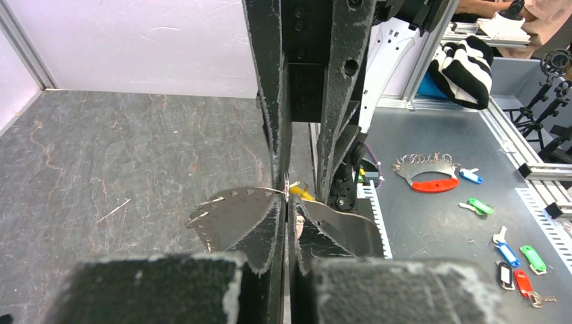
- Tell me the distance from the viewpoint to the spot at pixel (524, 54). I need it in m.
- 1.249 m
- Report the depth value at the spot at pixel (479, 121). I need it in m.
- 0.826 m
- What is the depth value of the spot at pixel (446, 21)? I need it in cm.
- 68.1 cm
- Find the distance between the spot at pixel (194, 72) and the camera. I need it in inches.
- 31.3 in
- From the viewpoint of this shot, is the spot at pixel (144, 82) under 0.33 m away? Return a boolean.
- false
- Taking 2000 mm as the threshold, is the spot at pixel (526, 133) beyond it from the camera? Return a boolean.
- false
